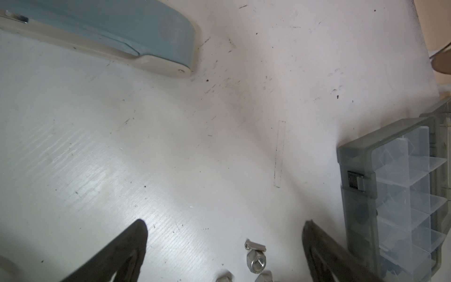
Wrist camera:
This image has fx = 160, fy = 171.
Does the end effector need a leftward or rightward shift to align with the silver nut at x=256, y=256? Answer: The silver nut at x=256, y=256? right.
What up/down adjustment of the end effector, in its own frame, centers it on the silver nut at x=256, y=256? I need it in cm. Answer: 13.5cm down in the wrist view.
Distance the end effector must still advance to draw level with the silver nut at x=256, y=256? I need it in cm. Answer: That'd be 6.1cm.
